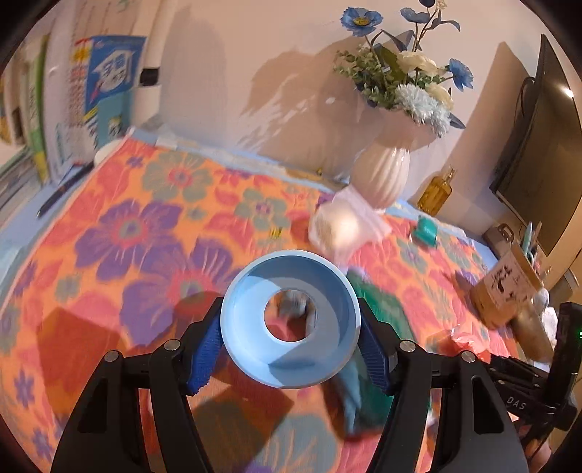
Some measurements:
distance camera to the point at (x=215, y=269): 17.7 centimetres.
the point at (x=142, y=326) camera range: 12.1 centimetres.
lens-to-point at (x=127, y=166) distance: 21.7 centimetres.
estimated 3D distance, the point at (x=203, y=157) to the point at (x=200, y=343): 28.4 centimetres.
